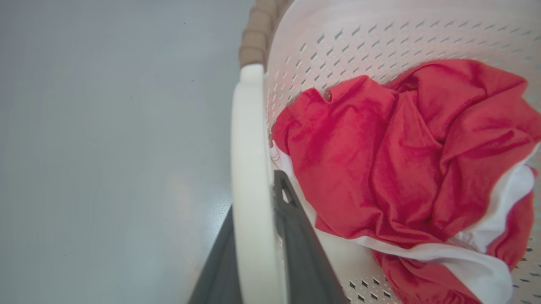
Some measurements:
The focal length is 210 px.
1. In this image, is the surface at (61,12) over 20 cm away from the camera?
yes
